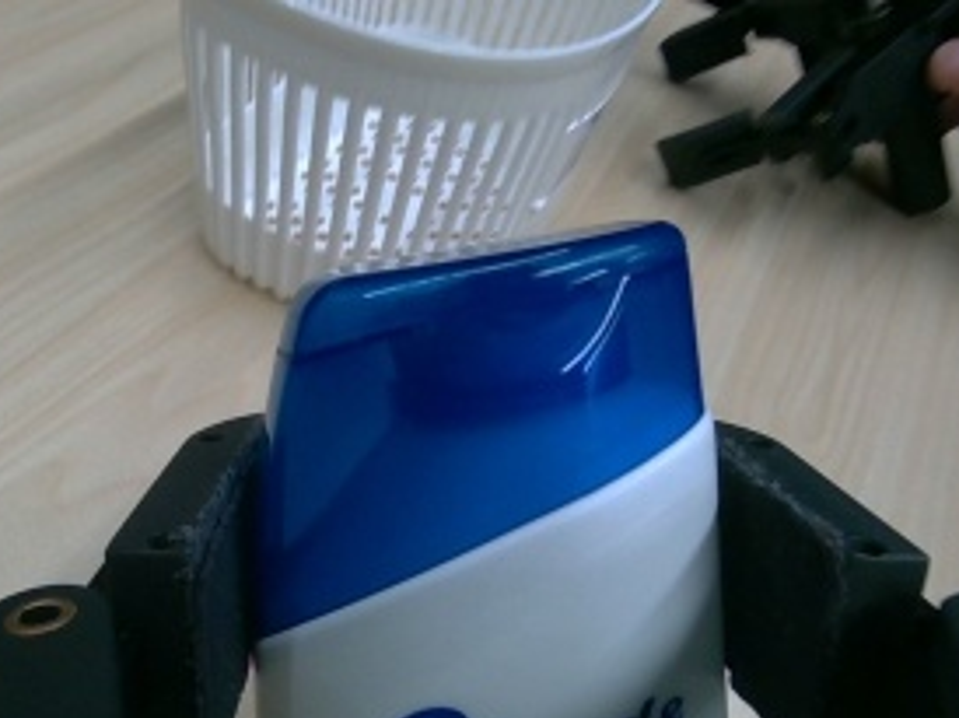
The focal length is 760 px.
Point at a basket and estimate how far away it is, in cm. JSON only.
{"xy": [397, 113], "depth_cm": 18.6}
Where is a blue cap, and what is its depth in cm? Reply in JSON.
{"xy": [488, 373], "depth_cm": 7.5}
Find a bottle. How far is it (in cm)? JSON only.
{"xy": [488, 653], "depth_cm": 7.7}
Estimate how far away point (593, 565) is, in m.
0.077
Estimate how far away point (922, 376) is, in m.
0.302
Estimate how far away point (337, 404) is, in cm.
7.6
